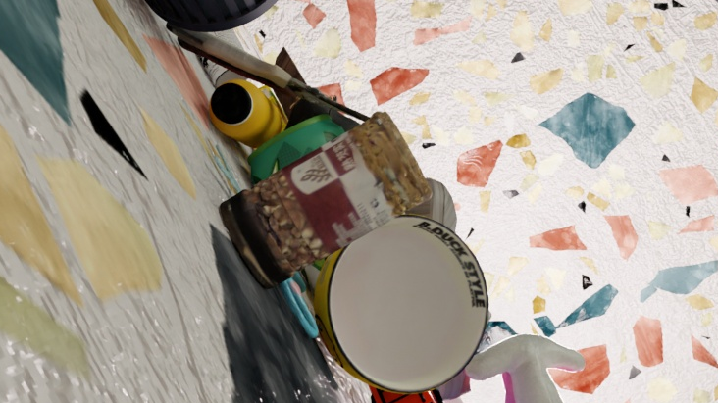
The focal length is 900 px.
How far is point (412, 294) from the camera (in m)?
0.58
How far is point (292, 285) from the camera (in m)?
0.57
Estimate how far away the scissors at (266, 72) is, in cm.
70.2
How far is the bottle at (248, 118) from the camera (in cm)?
70.1
